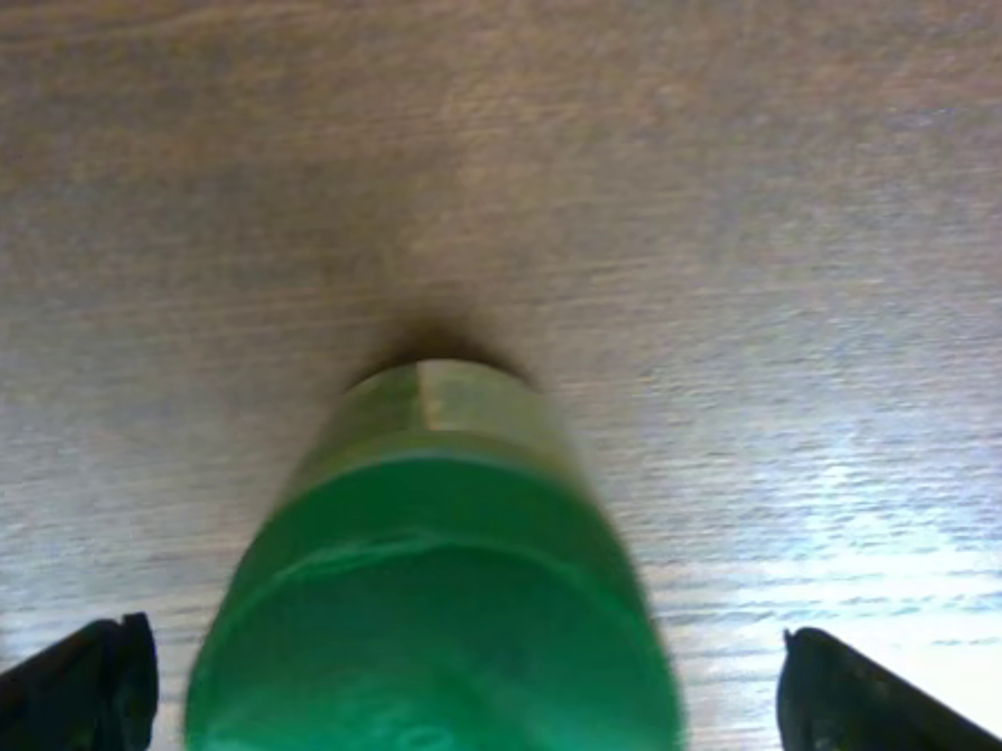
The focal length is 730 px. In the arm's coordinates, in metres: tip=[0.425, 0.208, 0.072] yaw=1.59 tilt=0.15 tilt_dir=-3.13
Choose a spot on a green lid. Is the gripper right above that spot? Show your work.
Green lid: pixel (431, 671)
Spot straight below the gripper: (445, 668)
Error right in the picture ≈ -0.001 m
Error up in the picture ≈ 0.005 m
Picture right, in the arm's axes = (cos(yaw), sin(yaw)) = (cos(1.59), sin(1.59)) = (-0.019, 1.000)
Picture up, in the arm's axes = (-sin(yaw), cos(yaw)) = (-1.000, -0.019)
Move = error right · picture right + error up · picture up = -0.001 · (-0.019, 1.000) + 0.005 · (-1.000, -0.019) = (-0.005, -0.001) m
New position = tip + move = (0.425, 0.208) + (-0.005, -0.001) = (0.420, 0.207) m
Length of the move = √((-0.005)² + (-0.001)²) = 0.005 m
Lined up (within 0.02 m)? 0.005 < 0.02, so yes
